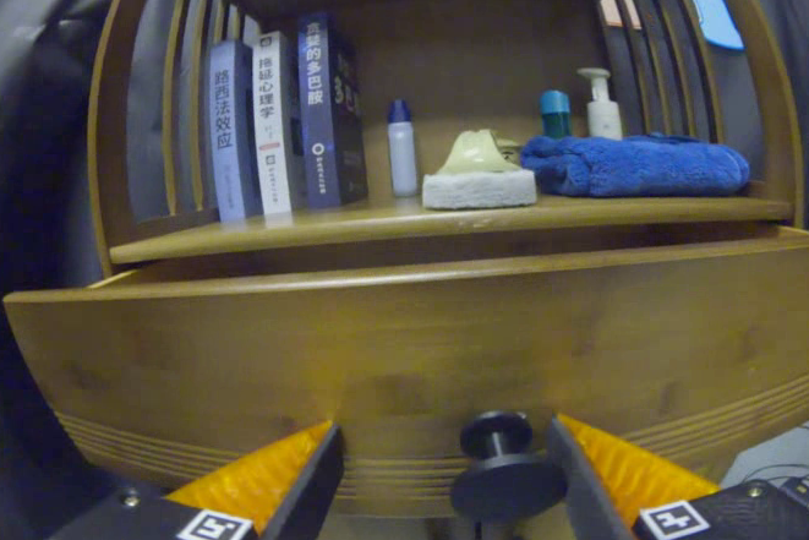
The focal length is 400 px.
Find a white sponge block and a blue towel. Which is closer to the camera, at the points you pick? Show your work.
White sponge block: at (453, 190), depth ~ 23.8 cm
Blue towel: at (649, 165), depth ~ 26.2 cm
Comparison: 23.8 < 26.2
Closer to the camera: white sponge block
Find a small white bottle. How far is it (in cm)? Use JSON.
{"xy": [399, 123], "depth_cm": 45.1}
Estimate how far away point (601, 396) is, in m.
0.151
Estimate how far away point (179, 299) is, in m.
0.136
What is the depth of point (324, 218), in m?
0.263
